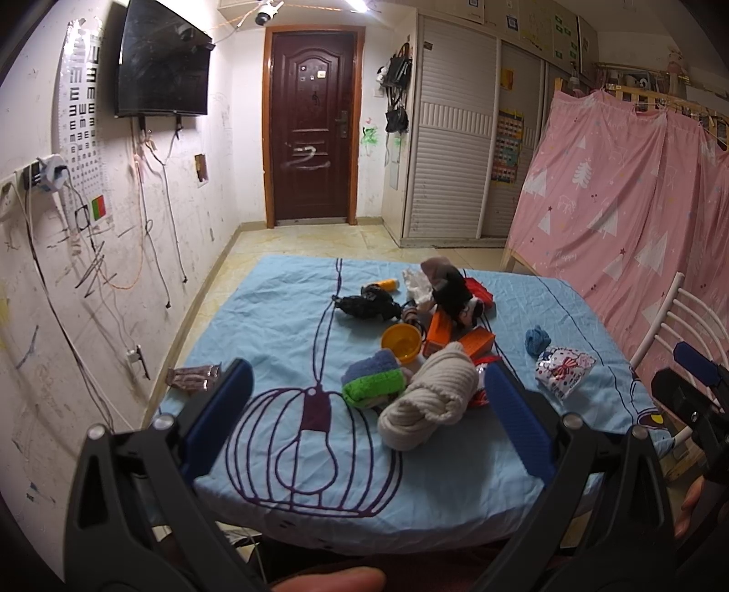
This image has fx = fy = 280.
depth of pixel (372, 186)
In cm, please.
Close to 266 cm.
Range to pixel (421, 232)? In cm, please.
Its depth is about 235 cm.
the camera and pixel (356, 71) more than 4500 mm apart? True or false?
false
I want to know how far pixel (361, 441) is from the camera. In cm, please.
Estimated at 20 cm.
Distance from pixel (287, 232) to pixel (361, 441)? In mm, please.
roughly 2600 mm
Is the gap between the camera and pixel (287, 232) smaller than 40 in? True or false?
false
